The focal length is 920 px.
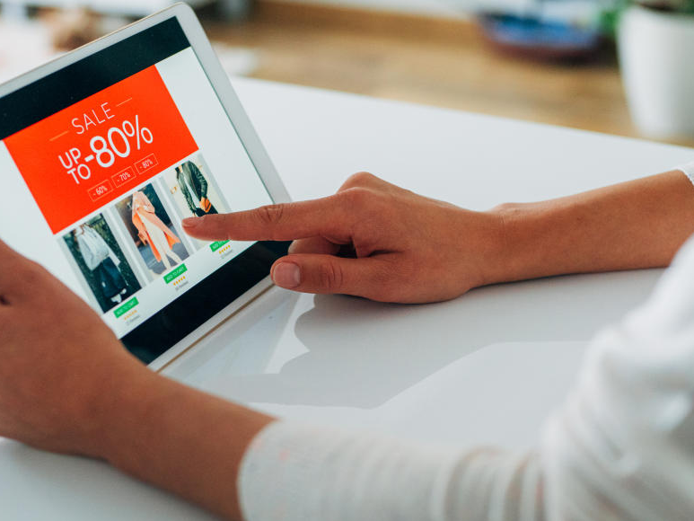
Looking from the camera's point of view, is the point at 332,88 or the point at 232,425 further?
the point at 332,88

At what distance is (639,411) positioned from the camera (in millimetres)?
381

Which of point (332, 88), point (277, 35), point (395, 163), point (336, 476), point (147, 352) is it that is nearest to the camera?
point (336, 476)

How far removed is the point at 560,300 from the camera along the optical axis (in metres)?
0.70

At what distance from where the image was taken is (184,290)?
0.67m

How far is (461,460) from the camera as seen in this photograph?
46 cm

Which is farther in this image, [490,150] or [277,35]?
[277,35]

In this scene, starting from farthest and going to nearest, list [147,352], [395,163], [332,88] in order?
[332,88], [395,163], [147,352]

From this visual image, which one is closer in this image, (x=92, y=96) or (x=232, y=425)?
(x=232, y=425)

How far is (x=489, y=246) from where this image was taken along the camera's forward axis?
721 mm

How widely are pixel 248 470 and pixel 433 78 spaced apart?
8.83 ft

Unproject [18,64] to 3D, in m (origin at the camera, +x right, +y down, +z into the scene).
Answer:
(-1.14, -0.68, 3.27)

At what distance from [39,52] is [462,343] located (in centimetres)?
309

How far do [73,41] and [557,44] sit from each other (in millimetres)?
1712

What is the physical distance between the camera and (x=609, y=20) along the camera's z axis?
2.66 metres

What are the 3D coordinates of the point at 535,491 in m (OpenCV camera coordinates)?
(0.09, 0.11, 0.43)

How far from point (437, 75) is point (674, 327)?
9.16ft

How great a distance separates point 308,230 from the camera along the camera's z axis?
688 millimetres

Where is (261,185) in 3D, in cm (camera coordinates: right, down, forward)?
(-7, -6, 73)

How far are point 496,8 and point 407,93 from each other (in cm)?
56

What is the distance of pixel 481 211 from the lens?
775mm

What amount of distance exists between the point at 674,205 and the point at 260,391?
1.22 feet

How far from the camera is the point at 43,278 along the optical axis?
56 centimetres
